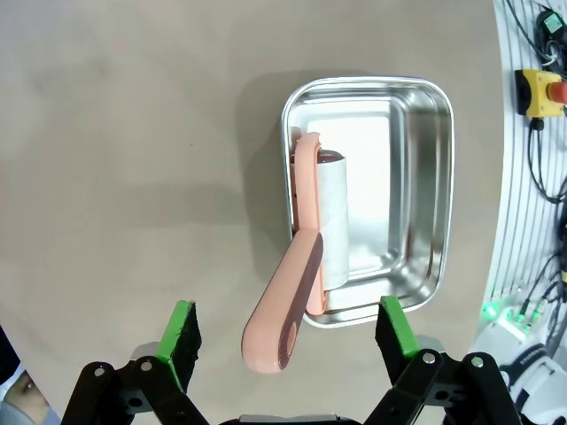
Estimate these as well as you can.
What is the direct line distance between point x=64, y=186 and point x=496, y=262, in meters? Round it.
The distance separating point x=64, y=186 and point x=496, y=262 is roughly 0.66 meters.
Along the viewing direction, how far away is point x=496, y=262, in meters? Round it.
The range from the camera to point x=496, y=262 is 0.51 meters.
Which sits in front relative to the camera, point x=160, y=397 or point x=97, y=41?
Comparing how far point x=160, y=397 and point x=97, y=41 are from the camera, the nearer is point x=160, y=397.
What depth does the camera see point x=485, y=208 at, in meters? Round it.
Point x=485, y=208 sits 0.30 meters from the camera.
